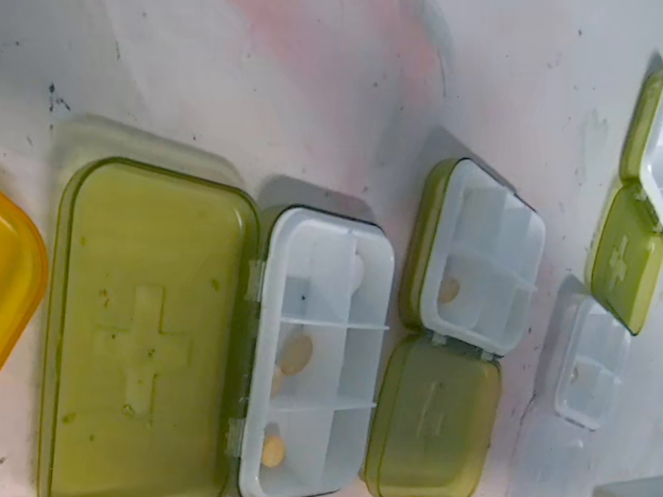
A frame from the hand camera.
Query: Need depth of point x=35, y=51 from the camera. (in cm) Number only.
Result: 15.6
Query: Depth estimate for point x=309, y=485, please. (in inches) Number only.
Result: 9.0
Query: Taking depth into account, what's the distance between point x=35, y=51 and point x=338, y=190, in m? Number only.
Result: 0.124
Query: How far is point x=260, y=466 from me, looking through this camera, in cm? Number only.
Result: 20.9
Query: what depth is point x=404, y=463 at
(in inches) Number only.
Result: 11.4
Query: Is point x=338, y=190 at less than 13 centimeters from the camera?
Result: no
